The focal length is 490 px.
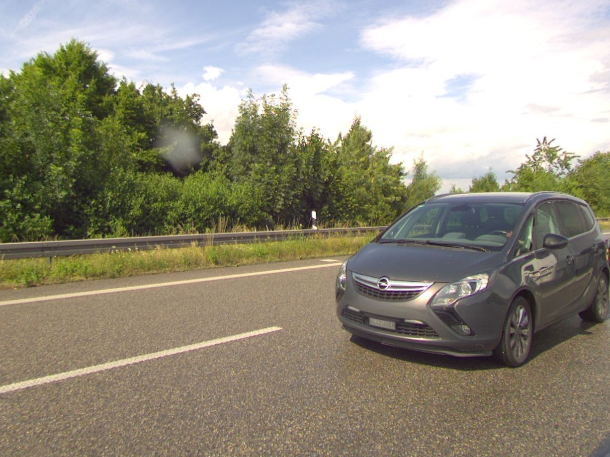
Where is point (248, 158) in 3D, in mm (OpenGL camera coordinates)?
(-2158, 2582, -18695)

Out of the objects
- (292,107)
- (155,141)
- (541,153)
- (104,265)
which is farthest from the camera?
(541,153)

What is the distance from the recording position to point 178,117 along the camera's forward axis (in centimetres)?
2311

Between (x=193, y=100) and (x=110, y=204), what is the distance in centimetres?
1296

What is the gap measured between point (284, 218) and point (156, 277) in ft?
29.3

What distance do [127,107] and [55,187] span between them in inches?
312

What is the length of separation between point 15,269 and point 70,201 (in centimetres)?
446

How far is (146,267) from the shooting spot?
1070 cm

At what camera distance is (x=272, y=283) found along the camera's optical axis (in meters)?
9.26

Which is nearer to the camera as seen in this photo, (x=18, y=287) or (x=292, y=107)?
(x=18, y=287)

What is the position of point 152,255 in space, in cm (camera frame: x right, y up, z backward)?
(-345, -59, -1085)

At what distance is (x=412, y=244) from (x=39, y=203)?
1041 centimetres

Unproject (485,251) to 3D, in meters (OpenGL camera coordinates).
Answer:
(1.68, -0.20, -4.97)

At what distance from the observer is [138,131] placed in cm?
2000

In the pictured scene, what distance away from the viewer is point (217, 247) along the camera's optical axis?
12.7 m

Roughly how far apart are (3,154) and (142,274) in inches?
247

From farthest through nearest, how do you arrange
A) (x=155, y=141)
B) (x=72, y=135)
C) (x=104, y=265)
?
(x=155, y=141), (x=72, y=135), (x=104, y=265)

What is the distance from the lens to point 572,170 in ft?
175

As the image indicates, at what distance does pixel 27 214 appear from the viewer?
12.0 metres

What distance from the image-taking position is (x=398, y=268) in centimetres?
493

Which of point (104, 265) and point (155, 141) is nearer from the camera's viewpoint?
point (104, 265)

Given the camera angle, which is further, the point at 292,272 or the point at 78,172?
the point at 78,172

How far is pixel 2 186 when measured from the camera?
11696 mm
